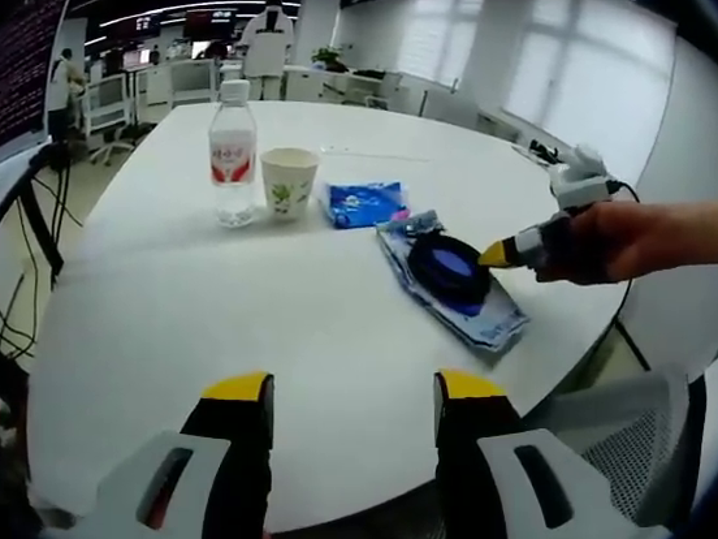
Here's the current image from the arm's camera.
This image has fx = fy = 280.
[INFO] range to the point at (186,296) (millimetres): 234
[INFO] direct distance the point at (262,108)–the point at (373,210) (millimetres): 688
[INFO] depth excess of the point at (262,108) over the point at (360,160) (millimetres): 219
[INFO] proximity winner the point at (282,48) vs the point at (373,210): point at (373,210)
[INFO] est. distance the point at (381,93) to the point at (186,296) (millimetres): 3446
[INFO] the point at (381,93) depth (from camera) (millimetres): 2869
